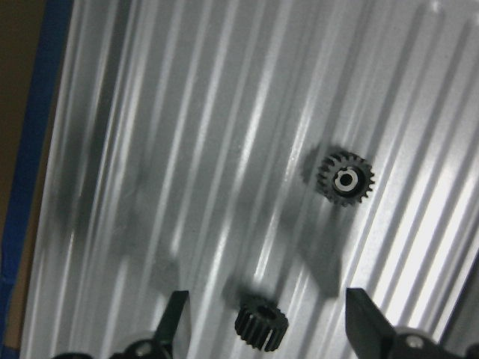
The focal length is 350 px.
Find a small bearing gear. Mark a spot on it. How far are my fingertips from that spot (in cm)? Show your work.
Where the fingertips would meet: pixel (266, 304), depth ≈ 16.0 cm
Small bearing gear: pixel (345, 175), depth ≈ 14.2 cm
Forward = object depth - fingertip depth = 14.2 - 16.0 = -1.8 cm
Right of the fingertips ≈ 3.1 cm
Down from the fingertips ≈ -5.9 cm
Distance = √(forward² + right² + down²) = √((-1.8)² + 3.1² + (-5.9)²) = 6.9 cm
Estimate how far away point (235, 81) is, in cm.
14.2
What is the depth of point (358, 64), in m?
0.140
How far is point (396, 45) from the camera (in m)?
0.139
